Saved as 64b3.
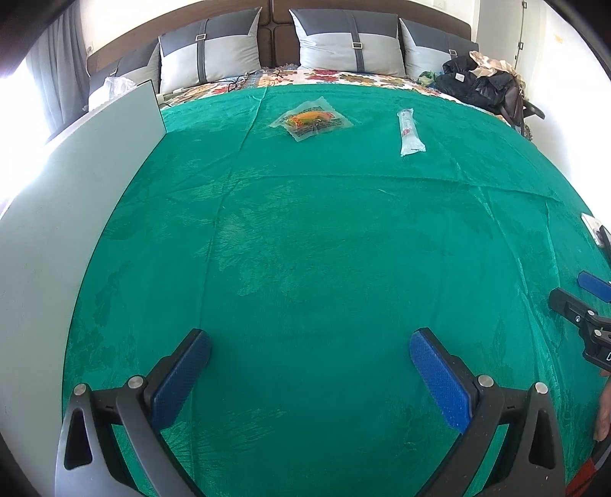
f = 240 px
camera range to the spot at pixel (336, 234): 14.8 centimeters.
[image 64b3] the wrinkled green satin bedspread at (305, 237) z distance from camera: 14.6 centimeters.
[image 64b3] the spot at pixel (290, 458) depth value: 7.6 centimeters.
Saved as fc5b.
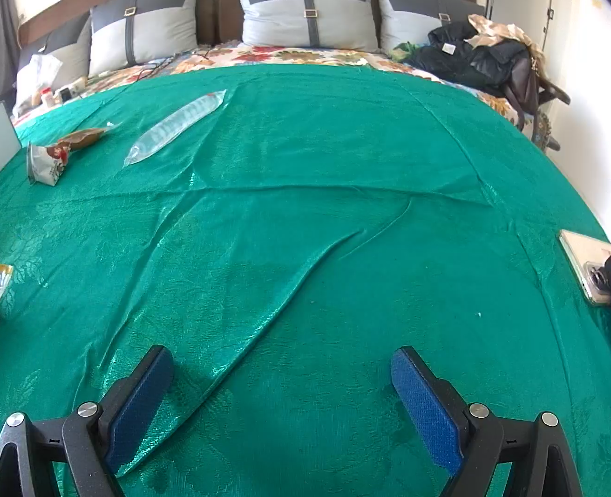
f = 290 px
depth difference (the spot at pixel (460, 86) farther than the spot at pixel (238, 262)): 61.3 centimeters.
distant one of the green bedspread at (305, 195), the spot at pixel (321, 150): The spot at pixel (321, 150).
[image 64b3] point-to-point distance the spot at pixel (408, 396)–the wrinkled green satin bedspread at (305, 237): 10.8 centimeters.
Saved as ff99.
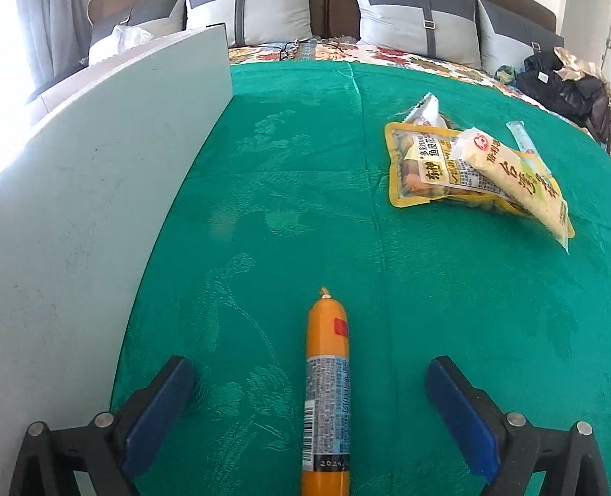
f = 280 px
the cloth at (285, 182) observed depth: 18.4 centimeters.
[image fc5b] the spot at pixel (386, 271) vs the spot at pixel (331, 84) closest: The spot at pixel (386, 271).
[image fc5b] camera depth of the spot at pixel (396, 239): 15.8 centimeters.
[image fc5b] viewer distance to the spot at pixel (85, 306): 11.7 centimeters.
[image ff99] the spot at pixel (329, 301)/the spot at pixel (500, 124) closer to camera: The spot at pixel (329, 301).
